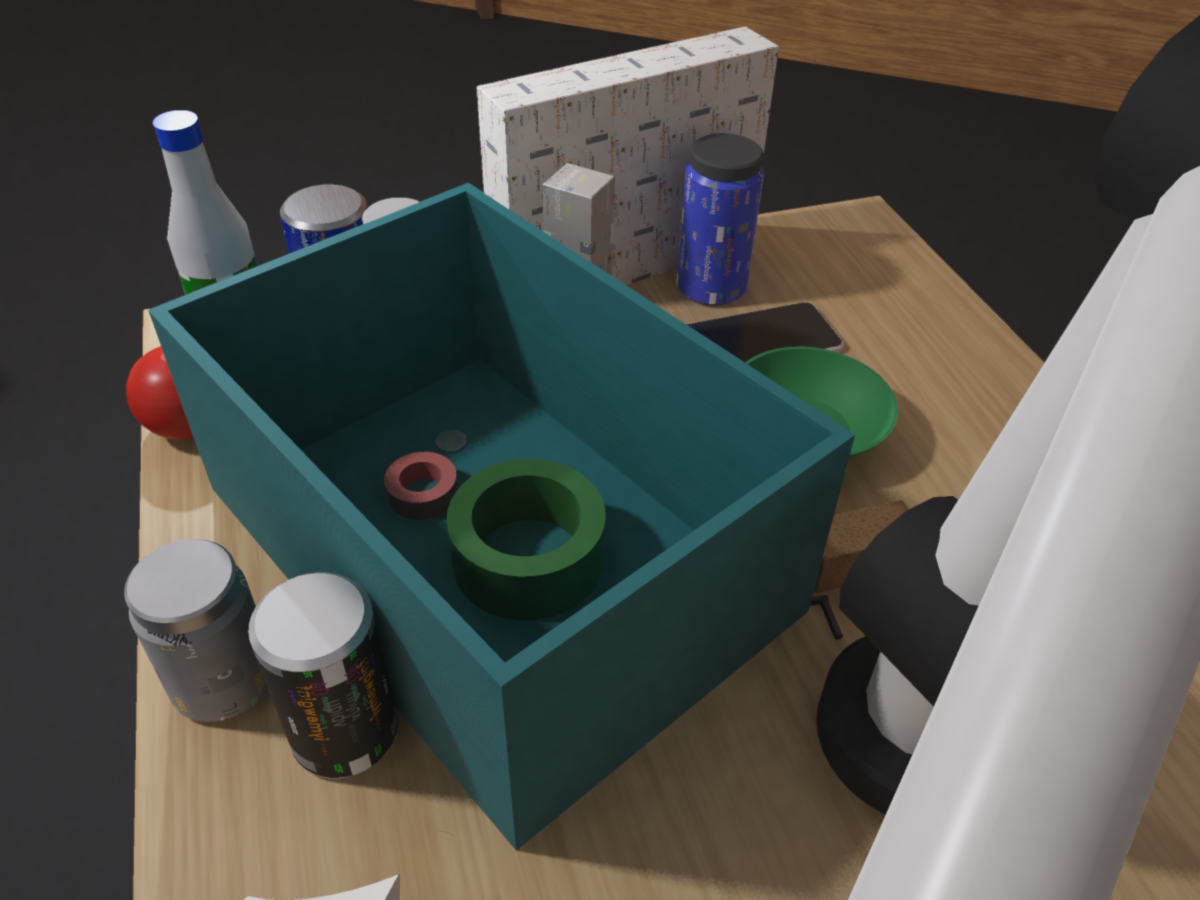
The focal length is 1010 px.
From this vantage point, how far off is the hex key near column 828, row 614, in mm? No need to be exact. Answer in JSON. -> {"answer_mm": 698}
What distance is there between the surface at column 1168, row 766 and the can near column 325, row 673, in mm? No need to be exact. Answer in JSON. -> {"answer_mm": 513}
Is the coin near column 451, row 441 less than 1000 mm away from where the picture was taken? Answer in JSON. -> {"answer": true}
